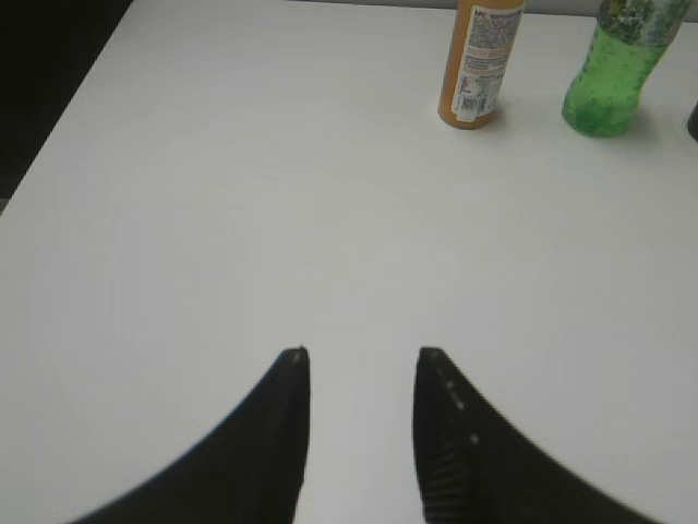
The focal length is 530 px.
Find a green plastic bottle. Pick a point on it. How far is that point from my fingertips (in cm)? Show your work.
Where the fingertips would meet: at (361, 391), depth ≈ 12.0 cm
Green plastic bottle: at (636, 30), depth ≈ 40.8 cm
Forward = object depth − fingertip depth = 40.8 − 12.0 = 28.8 cm
Right of the fingertips ≈ 21.3 cm
Down from the fingertips ≈ -19.6 cm
Straight-line distance = √(forward² + right² + down²) = √(28.8² + 21.3² + (-19.6)²) = 40.8 cm
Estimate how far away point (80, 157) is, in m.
0.455
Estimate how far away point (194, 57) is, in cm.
55.0
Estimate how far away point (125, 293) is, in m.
0.373
